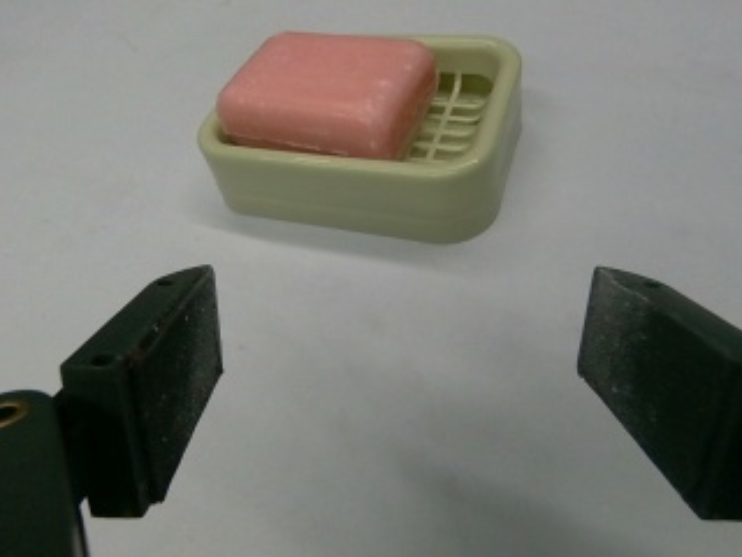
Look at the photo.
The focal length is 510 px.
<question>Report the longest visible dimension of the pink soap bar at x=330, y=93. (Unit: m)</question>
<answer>0.078</answer>
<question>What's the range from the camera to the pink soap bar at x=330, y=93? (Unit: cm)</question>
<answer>18.2</answer>
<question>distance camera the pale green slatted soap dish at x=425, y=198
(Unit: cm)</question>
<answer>17.5</answer>
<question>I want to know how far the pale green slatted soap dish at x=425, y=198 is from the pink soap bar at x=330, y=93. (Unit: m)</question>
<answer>0.052</answer>
